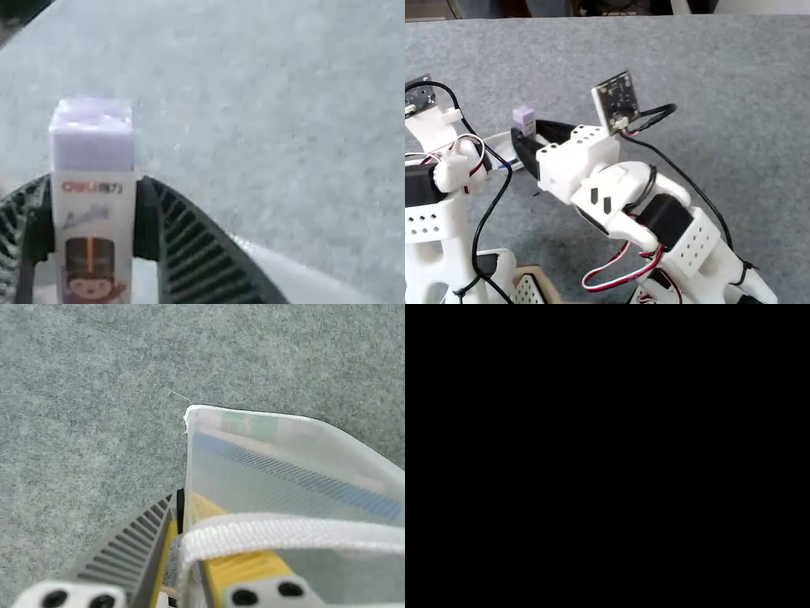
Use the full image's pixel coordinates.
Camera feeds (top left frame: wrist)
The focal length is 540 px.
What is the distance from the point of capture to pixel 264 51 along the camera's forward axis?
0.516 m

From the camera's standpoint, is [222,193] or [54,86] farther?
[54,86]

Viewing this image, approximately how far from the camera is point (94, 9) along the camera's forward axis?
0.670 m

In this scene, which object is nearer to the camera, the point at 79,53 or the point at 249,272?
the point at 249,272

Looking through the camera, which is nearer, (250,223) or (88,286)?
(88,286)

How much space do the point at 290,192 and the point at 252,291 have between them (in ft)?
1.010

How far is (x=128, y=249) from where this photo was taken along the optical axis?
13.1 cm

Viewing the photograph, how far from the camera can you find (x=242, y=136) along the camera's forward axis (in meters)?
0.454

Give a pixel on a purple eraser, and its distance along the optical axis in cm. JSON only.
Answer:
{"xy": [90, 243], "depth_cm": 12.9}

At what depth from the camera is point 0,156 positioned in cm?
53.0

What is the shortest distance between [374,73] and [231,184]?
5.88 inches

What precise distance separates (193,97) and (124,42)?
0.479 ft

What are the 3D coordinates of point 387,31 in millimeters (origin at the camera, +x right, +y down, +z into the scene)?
(157, -104, 485)

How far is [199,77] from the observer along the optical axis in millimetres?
520

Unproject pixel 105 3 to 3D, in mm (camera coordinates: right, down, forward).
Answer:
(-123, -188, 670)

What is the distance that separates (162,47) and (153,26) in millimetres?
46

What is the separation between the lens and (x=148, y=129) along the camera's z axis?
0.493 m

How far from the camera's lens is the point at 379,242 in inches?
14.27
